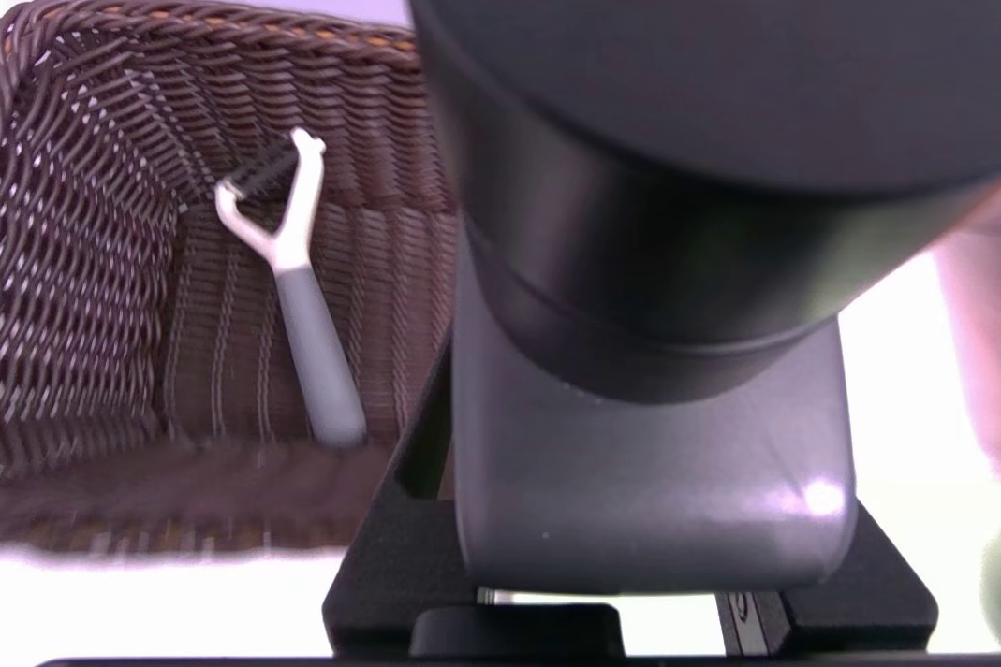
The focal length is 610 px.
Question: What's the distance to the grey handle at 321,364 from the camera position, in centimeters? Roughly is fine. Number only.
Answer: 27

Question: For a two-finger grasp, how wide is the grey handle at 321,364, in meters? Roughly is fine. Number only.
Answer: 0.02

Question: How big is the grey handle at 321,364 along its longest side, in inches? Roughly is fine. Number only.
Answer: 3

